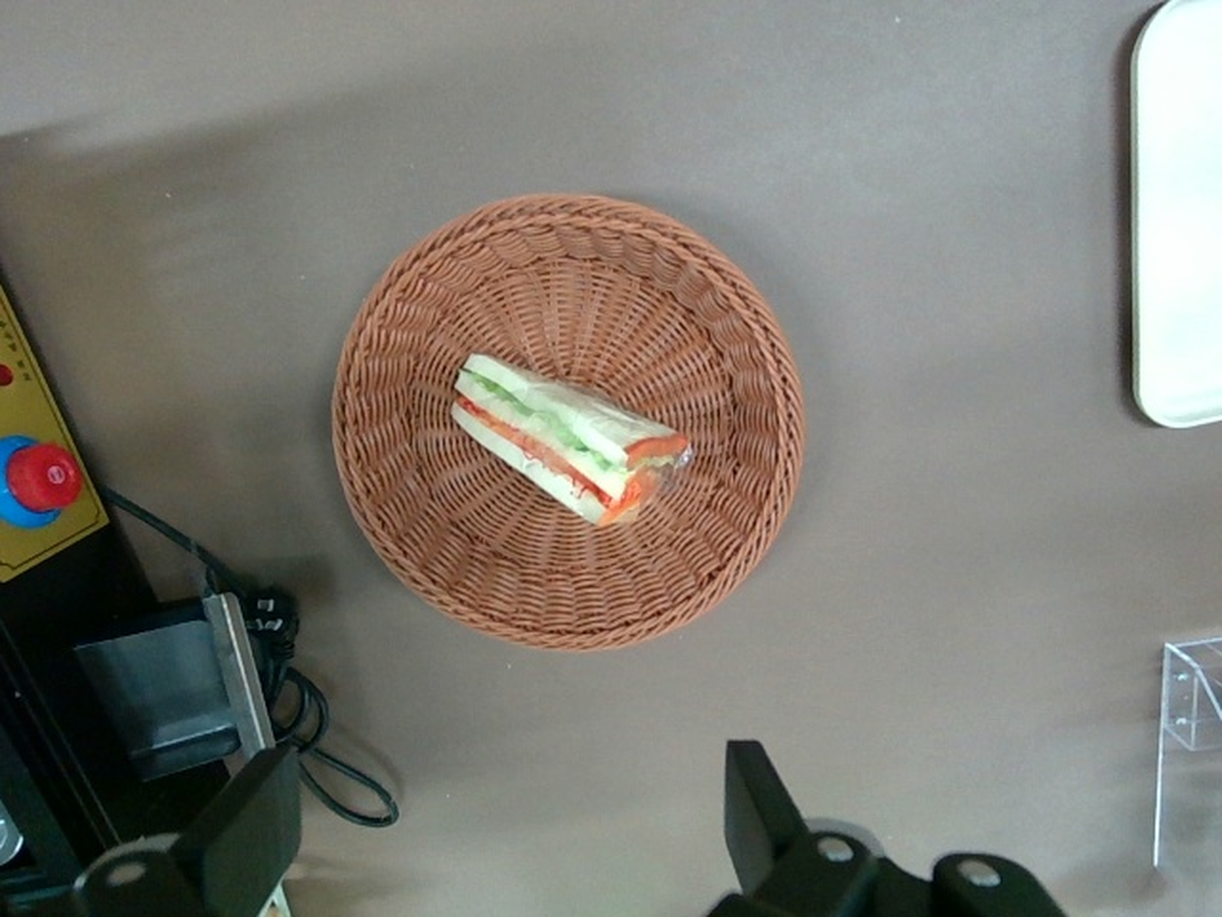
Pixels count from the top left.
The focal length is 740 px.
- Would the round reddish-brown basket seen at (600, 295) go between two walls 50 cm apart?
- Yes.
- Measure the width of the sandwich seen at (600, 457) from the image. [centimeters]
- 6.2 cm.
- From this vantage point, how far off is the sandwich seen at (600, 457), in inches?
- 15.7 in.
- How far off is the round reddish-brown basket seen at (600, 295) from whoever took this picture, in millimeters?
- 472 mm.
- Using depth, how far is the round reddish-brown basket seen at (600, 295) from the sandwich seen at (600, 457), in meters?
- 0.127 m.
